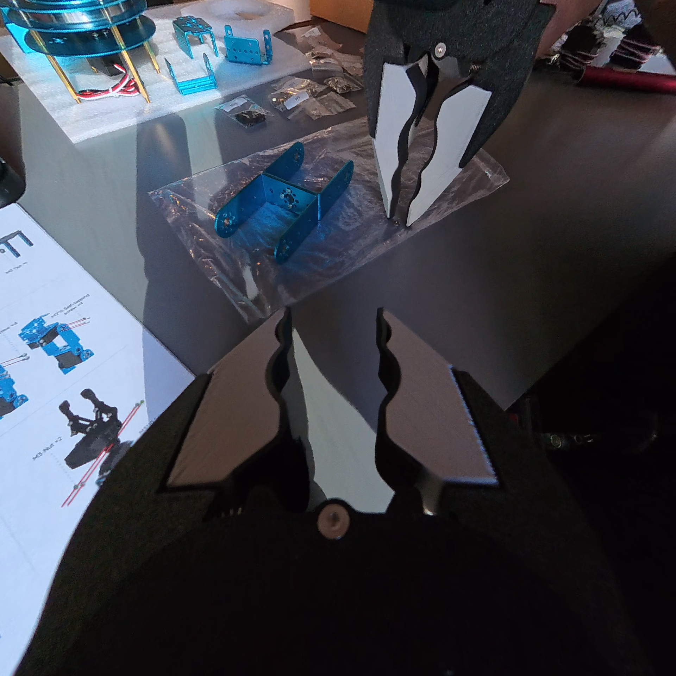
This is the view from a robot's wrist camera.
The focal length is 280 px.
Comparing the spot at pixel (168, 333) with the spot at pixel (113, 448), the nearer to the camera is the spot at pixel (113, 448).
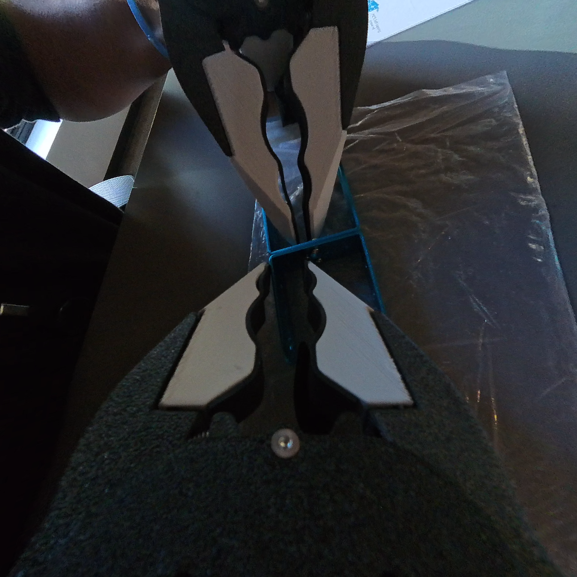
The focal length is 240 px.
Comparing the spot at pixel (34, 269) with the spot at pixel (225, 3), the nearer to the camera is the spot at pixel (225, 3).
